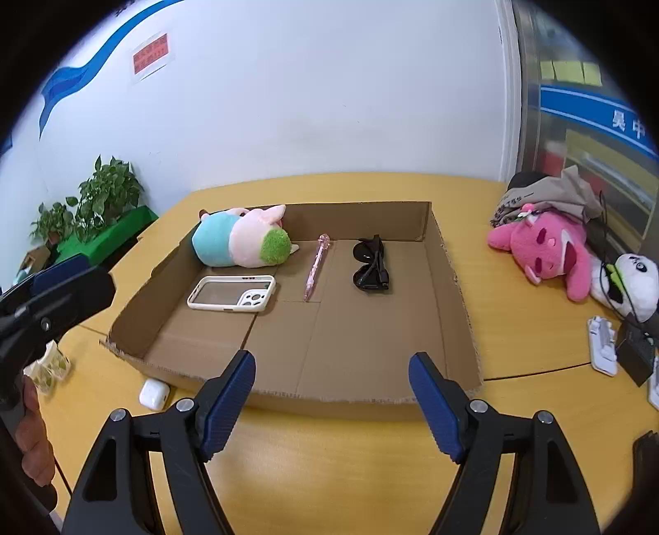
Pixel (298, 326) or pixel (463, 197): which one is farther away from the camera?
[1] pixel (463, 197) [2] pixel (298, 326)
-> [1] pixel (463, 197)
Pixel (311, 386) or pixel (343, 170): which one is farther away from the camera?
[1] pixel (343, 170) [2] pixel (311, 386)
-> [1] pixel (343, 170)
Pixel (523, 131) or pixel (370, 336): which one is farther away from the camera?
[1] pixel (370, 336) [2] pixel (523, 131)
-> [2] pixel (523, 131)
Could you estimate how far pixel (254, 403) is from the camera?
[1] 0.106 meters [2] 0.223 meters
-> [2] 0.223 meters
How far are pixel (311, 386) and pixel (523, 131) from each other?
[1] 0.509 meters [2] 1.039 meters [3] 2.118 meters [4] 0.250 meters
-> [2] 1.039 meters
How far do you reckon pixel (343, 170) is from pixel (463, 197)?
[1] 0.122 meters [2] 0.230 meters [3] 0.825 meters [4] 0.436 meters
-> [4] 0.436 meters
